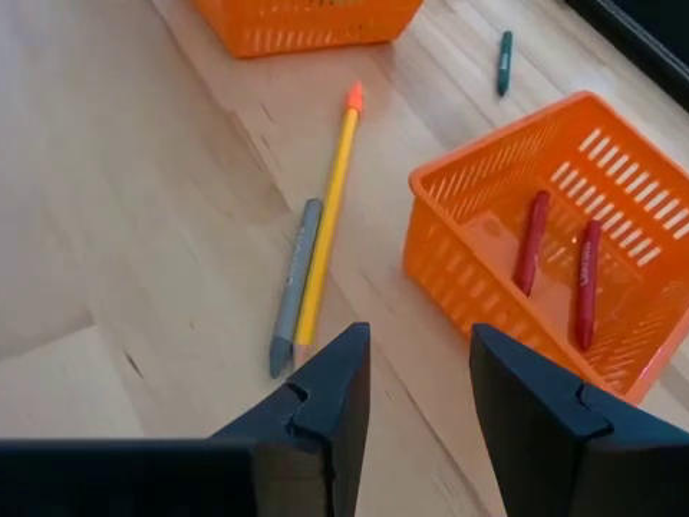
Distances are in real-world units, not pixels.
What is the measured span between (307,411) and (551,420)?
0.035 metres

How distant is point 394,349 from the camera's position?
7.86 inches

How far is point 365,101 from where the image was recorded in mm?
287

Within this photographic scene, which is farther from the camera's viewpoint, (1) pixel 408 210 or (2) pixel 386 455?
(1) pixel 408 210

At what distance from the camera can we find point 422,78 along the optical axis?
0.317 metres

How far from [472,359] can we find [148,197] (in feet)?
0.550

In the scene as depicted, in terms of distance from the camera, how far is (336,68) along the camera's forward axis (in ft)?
0.978

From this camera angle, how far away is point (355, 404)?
0.257 ft

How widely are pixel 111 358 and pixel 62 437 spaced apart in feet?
0.093

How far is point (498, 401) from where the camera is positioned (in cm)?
8.6

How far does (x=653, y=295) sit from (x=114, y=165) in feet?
0.887

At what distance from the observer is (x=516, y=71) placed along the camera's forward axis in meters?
0.355

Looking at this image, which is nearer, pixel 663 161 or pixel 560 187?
pixel 663 161

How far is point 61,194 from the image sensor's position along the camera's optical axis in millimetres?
204

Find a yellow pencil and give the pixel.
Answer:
[329, 216]

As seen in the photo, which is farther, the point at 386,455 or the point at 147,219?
the point at 147,219

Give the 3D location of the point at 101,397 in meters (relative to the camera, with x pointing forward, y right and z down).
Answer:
(0.165, -0.082, 0.047)

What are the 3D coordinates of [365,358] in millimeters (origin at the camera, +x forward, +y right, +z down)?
(87, 4, 19)
